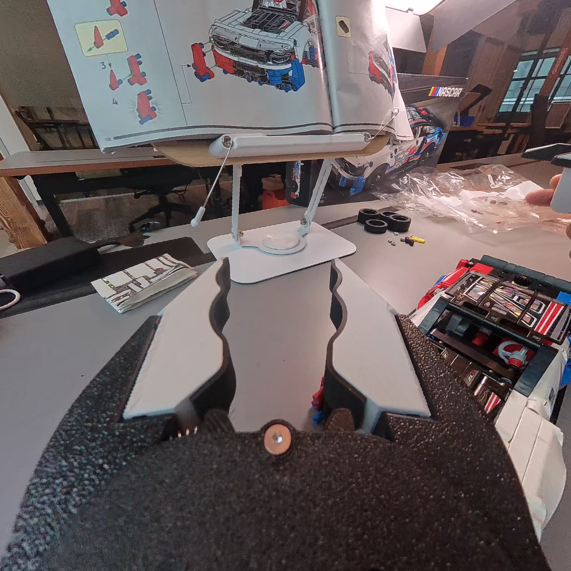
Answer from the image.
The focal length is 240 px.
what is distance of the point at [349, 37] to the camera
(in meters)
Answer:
About 0.28m
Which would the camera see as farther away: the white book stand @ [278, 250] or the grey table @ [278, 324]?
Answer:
The white book stand
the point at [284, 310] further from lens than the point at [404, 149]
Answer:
No
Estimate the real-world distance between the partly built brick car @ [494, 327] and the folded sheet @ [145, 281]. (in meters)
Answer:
About 0.36m
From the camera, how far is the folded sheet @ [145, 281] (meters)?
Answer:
About 0.31m
